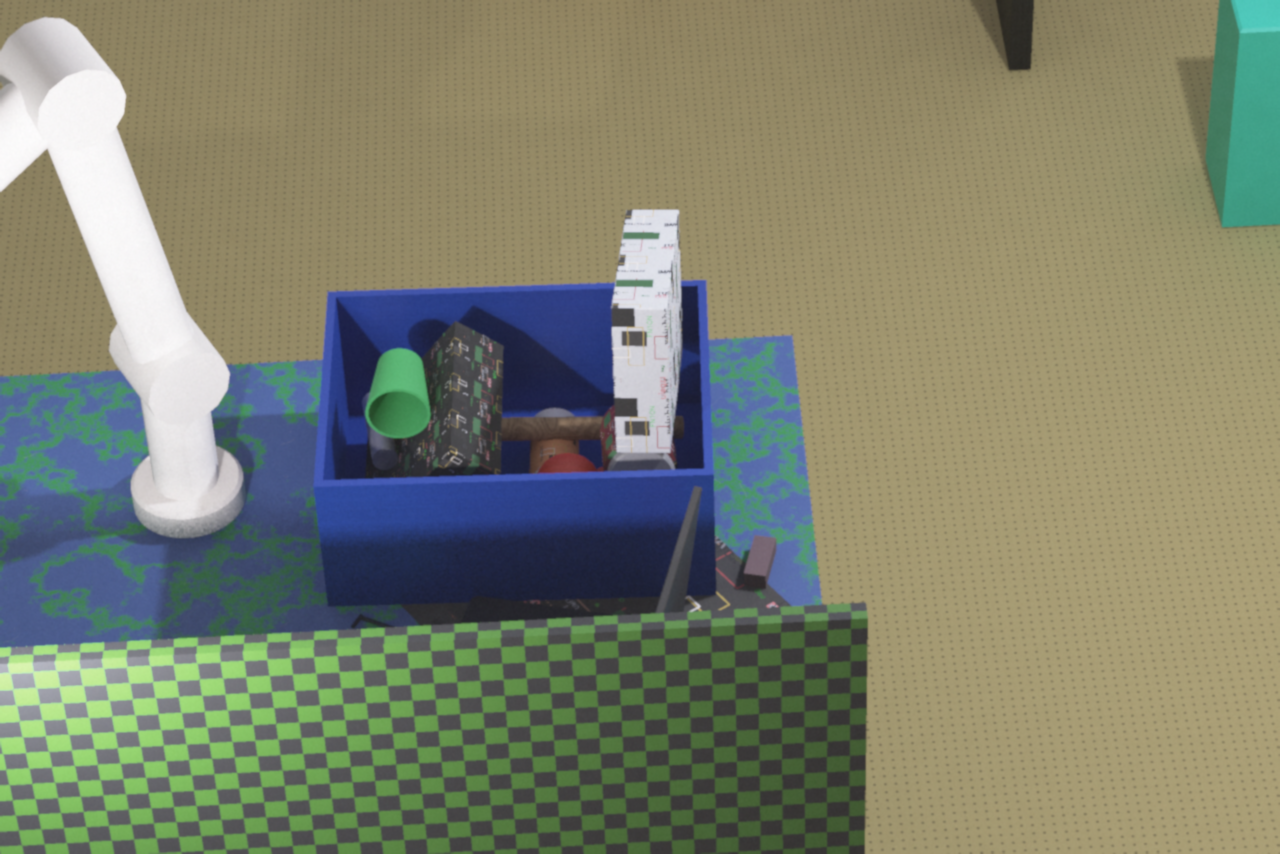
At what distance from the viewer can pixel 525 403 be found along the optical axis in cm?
420.8

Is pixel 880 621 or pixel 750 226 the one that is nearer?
pixel 880 621

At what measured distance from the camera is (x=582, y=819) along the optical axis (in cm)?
362.0

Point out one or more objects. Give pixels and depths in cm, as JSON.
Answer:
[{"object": "cup", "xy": [398, 395], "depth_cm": 404.7}]

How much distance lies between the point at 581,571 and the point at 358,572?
0.227m

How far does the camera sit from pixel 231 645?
3.456m

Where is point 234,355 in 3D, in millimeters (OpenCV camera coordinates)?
(-551, -97, 5286)

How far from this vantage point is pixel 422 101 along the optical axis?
568.9 centimetres

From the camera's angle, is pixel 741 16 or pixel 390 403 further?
pixel 741 16

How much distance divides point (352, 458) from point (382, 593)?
22.4cm

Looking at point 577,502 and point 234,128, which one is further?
point 234,128

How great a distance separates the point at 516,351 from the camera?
4157 millimetres

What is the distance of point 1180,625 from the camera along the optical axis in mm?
4856

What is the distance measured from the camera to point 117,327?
3990 mm

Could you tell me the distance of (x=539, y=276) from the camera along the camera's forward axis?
5.389 metres

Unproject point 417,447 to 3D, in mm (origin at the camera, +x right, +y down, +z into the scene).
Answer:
(-229, 21, 3997)

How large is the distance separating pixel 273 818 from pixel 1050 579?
5.202 feet

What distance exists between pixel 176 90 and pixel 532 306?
1748 millimetres
